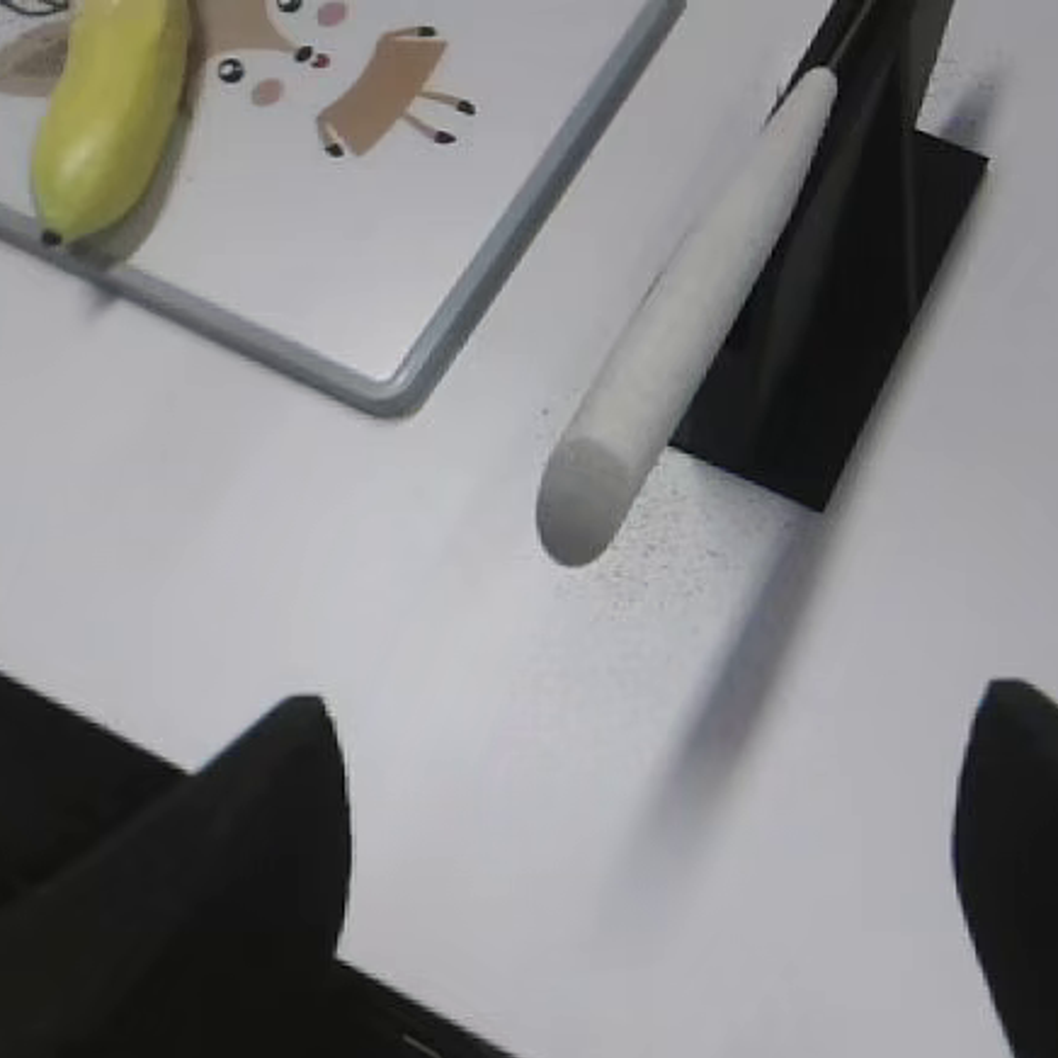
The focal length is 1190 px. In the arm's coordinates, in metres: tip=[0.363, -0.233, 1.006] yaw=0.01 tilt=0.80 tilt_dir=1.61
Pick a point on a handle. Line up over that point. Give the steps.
Handle: pixel (636, 401)
Going straight down, the gripper lands at: (672, 923)
Error right in the image ≈ -0.004 m
Error up in the image ≈ 0.087 m
Image right, in the arm's axes = (cos(yaw), sin(yaw)) = (cos(0.01), sin(0.01)) = (1.000, 0.010)
Image up, in the arm's axes = (-sin(yaw), cos(yaw)) = (-0.010, 1.000)
Move = error right × image right + error up × image up = -0.004 × (1.000, 0.010) + 0.087 × (-0.010, 1.000) = (-0.005, 0.087) m
Target = tip + move = (0.363, -0.233) + (-0.005, 0.087) = (0.358, -0.146) m
Distance to move = √((-0.005)² + 0.087²) = 0.087 m
Lined up before the move (within 0.02 m)? 0.087 ≥ 0.02, so no
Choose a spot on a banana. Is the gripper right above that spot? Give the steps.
Banana: pixel (103, 134)
Going straight down, the gripper lands at: (672, 923)
Error right in the image ≈ -0.176 m
Error up in the image ≈ 0.239 m
Image right, in the arm's axes = (cos(yaw), sin(yaw)) = (cos(0.01), sin(0.01)) = (1.000, 0.010)
Image up, in the arm's axes = (-sin(yaw), cos(yaw)) = (-0.010, 1.000)
Move = error right × image right + error up × image up = -0.176 × (1.000, 0.010) + 0.239 × (-0.010, 1.000) = (-0.178, 0.237) m
Target = tip + move = (0.363, -0.233) + (-0.178, 0.237) = (0.185, 0.004) m
Distance to move = √((-0.178)² + 0.237²) = 0.296 m
Lined up (within 0.02 m)? 0.296 ≥ 0.02, so no
